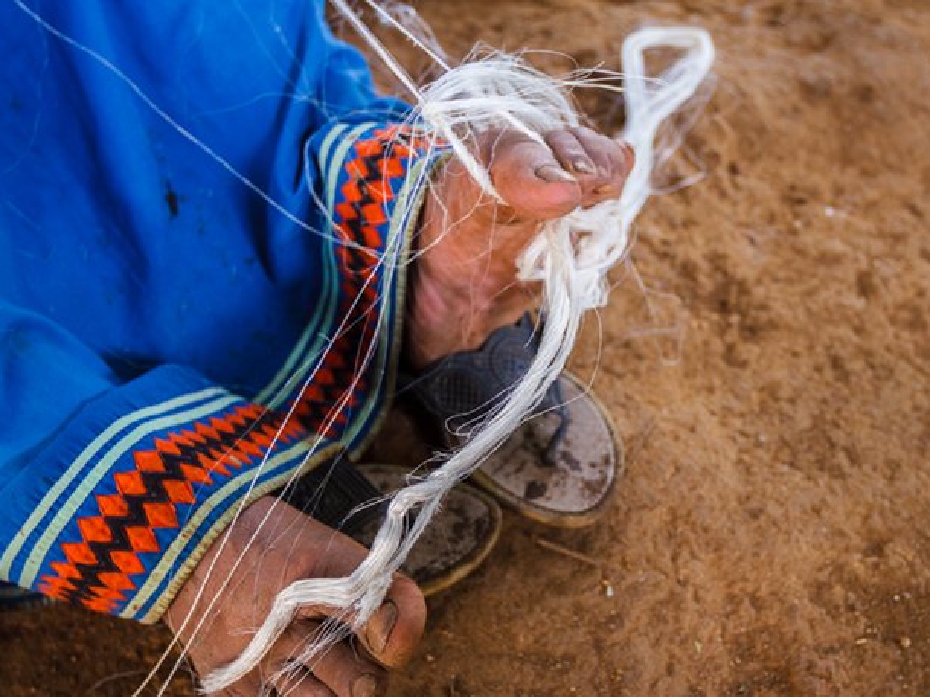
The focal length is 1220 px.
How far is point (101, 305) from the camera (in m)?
0.64
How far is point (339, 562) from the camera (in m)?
0.57
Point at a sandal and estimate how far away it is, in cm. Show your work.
Position in the image: (378, 484)
Endpoints: (296, 481), (491, 549)
Apparent size = √((491 - 296)² + (549 - 481)²) = 207 px
Physical size ≈ 11.4 cm
Distance = focal length · physical size / apparent size = 1220 · 11.4 / 207 = 67.2 cm
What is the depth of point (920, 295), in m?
0.86
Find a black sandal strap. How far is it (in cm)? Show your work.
Position in the image: (485, 382)
Endpoints: (403, 385), (557, 382)
Apparent size = √((557 - 403)² + (385 - 382)²) = 154 px
Physical size ≈ 8.9 cm
Distance = focal length · physical size / apparent size = 1220 · 8.9 / 154 = 70.5 cm
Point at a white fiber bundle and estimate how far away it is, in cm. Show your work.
Position in the image: (549, 263)
Endpoints: (214, 690), (641, 31)
Apparent size = √((641 - 214)² + (690 - 31)²) = 785 px
Physical size ≈ 42.4 cm
Distance = focal length · physical size / apparent size = 1220 · 42.4 / 785 = 65.9 cm
